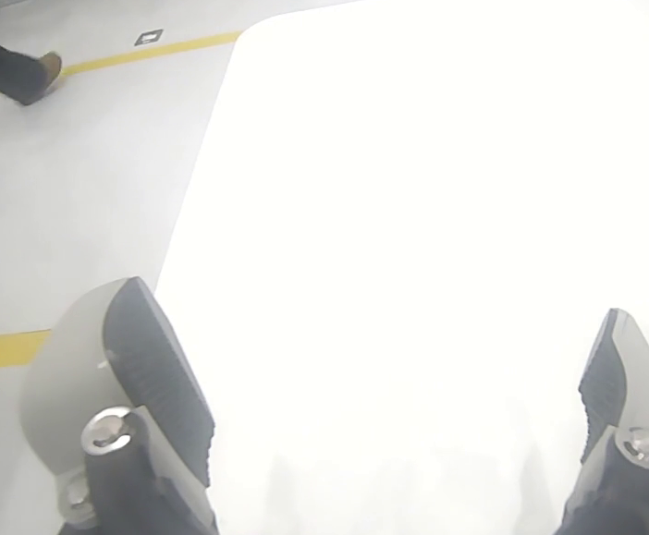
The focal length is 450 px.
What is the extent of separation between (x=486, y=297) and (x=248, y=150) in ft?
0.76

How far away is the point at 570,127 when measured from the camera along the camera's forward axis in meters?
0.31

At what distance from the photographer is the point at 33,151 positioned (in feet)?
6.77

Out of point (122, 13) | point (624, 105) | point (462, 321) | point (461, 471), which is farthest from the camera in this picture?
point (122, 13)

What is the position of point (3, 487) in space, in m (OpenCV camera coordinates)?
(-0.801, 0.547, 1.141)

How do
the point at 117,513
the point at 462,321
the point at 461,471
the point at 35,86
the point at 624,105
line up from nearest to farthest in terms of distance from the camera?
the point at 117,513
the point at 461,471
the point at 462,321
the point at 624,105
the point at 35,86

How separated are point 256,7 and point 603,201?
2.51m

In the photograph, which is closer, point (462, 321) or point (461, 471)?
point (461, 471)

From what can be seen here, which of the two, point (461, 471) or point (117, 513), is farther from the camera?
point (461, 471)

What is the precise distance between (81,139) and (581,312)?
2.20 metres

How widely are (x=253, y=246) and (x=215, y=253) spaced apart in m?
0.03

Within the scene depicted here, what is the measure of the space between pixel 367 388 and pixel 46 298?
5.081 feet

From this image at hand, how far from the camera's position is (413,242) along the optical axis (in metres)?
0.28

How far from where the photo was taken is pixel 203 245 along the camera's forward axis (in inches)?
12.62

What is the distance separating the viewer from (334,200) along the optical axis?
318 mm

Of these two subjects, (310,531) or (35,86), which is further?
(35,86)

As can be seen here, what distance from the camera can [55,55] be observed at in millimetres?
2393

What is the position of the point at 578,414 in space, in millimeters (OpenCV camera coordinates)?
(118, 68, 187)

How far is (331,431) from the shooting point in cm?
21.5

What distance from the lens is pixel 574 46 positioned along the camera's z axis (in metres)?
0.37

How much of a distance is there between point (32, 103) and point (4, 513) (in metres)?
1.98

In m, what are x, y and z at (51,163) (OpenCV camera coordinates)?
(-1.114, -0.425, 1.966)

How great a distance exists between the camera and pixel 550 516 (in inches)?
6.50
